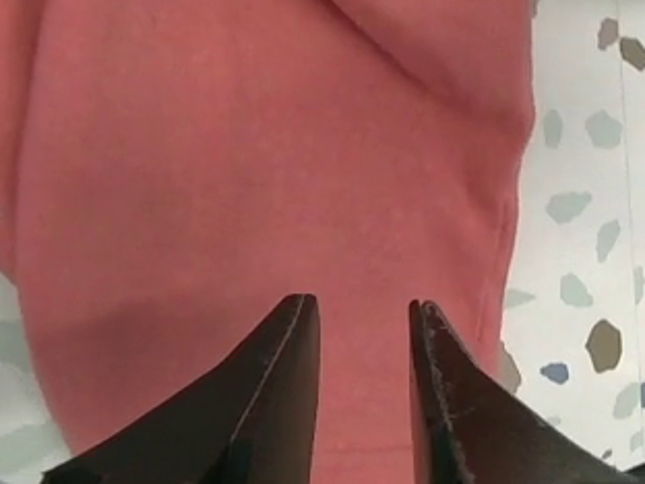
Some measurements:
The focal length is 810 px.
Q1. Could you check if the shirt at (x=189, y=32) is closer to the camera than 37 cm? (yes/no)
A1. Yes.

